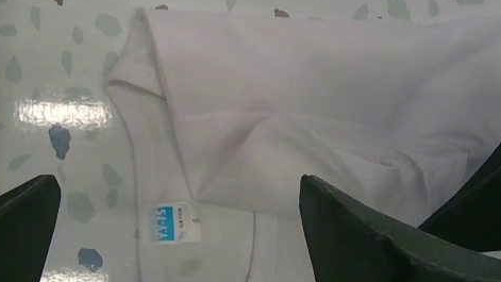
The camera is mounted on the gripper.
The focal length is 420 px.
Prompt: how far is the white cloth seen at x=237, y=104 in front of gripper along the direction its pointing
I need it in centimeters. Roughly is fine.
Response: 10 cm

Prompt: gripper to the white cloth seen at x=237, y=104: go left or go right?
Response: right

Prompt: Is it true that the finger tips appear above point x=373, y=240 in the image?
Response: yep

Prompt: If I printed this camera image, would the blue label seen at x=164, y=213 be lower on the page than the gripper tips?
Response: yep

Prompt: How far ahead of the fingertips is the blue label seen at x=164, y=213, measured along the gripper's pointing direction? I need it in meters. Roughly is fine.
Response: 0.04 m

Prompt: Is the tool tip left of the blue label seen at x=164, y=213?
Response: nope

